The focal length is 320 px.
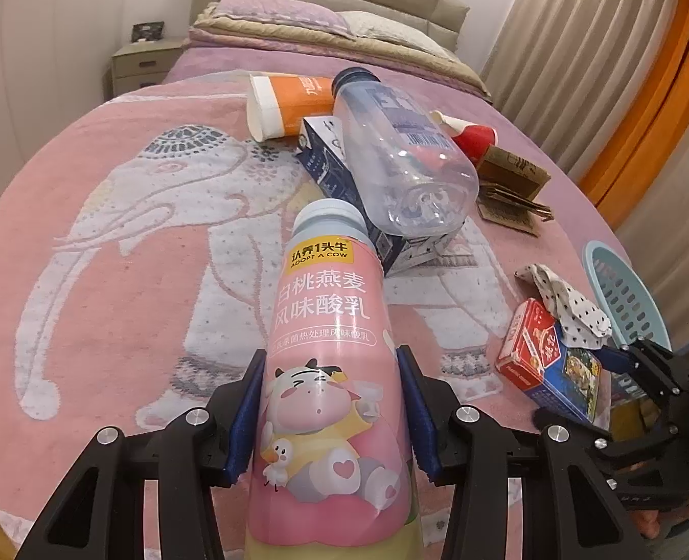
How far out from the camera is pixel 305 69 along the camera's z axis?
993mm

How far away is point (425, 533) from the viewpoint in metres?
0.11

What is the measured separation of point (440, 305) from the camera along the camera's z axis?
7.51 inches

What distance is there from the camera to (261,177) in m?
0.22

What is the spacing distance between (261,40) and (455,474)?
1.56 meters

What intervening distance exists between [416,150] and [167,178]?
6.66 inches

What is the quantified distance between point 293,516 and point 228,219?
17.0 cm

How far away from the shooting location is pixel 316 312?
0.10 meters

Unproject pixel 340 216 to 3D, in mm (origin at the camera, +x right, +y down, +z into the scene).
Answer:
(-2, -28, 137)

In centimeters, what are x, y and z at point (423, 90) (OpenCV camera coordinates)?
(37.0, -86.3, 122.3)

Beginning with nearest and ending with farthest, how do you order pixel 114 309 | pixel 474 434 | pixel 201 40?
1. pixel 474 434
2. pixel 114 309
3. pixel 201 40

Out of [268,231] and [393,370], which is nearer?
[393,370]

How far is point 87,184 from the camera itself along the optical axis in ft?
0.55

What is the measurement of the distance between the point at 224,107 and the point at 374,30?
5.170ft

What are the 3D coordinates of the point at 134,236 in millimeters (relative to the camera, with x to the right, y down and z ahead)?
(-127, -27, 159)

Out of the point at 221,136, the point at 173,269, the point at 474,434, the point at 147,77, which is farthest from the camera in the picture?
the point at 147,77

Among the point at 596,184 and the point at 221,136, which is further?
the point at 596,184

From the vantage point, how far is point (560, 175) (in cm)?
113.8

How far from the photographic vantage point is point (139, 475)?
0.06 metres

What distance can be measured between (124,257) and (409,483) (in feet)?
0.58

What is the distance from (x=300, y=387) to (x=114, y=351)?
0.11m

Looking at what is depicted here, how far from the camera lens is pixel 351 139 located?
16.9 centimetres
